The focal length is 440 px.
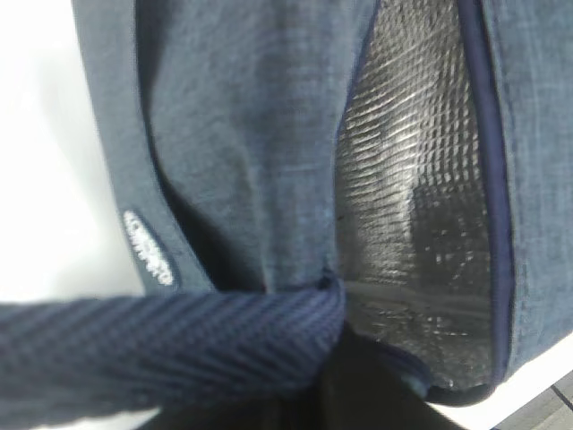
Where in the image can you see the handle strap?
(161, 345)

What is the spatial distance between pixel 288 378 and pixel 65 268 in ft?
0.668

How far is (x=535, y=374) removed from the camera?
358mm

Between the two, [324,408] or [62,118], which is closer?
[324,408]

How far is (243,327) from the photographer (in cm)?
7.2

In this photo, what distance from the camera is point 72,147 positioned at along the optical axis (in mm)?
240

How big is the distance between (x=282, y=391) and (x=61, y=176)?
21.0 cm

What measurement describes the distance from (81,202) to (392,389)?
21.5 cm

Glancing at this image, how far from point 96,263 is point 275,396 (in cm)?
20.1

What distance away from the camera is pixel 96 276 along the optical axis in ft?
0.797

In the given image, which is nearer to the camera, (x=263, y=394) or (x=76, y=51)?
(x=263, y=394)

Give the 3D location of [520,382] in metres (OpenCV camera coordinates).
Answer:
(0.186, 0.145, 0.353)

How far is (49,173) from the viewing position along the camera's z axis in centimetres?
23.6

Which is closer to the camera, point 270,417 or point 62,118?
point 270,417

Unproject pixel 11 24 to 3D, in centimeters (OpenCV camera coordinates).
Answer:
(-14.4, -9.2, 23.1)

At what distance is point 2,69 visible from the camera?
22.9 cm

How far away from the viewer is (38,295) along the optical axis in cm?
23.3

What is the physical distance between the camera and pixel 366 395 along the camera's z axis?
69mm
